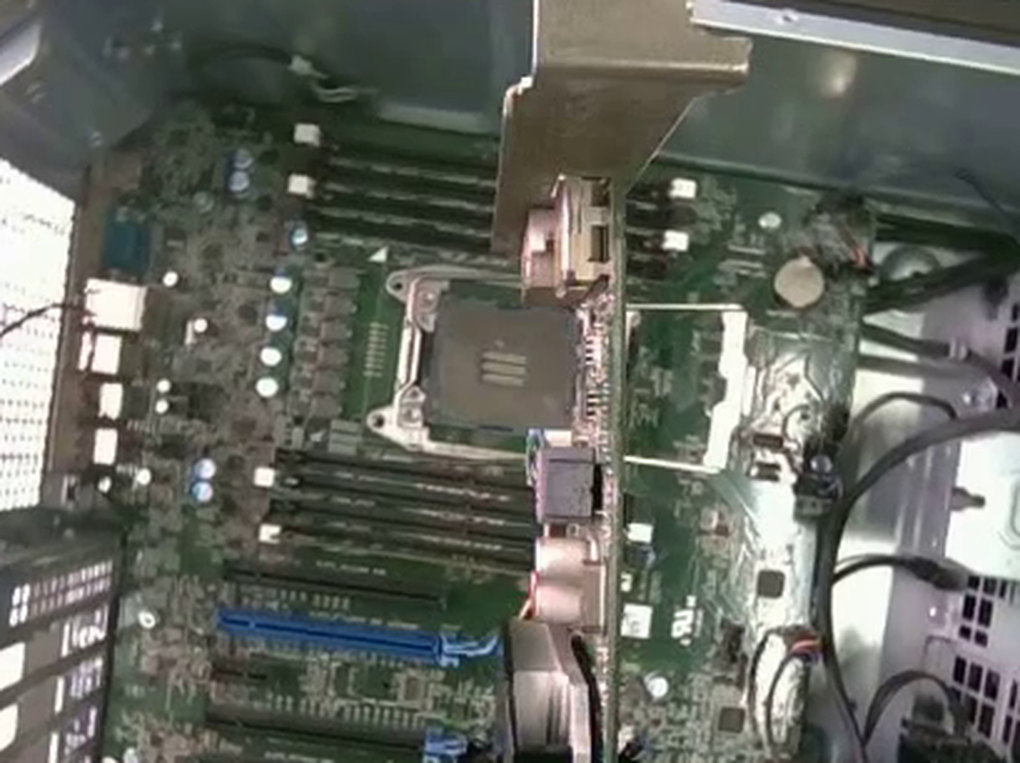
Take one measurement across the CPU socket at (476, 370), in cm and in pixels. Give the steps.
Real size ≈ 7.5 cm
Opposite edges: (463, 458), (491, 273)
Apparent size = √((491 - 463)² + (458 - 273)²) = 187 px
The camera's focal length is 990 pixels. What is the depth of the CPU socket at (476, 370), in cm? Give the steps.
Distance = focal length · real size / apparent size = 990 · 7.5 / 187 = 39.7 cm
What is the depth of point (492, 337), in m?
0.396
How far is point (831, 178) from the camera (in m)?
0.386
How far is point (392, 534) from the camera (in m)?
0.398
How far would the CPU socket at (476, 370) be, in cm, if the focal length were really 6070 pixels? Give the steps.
Distance = focal length · real size / apparent size = 6070 · 7.5 / 187 = 243.4 cm
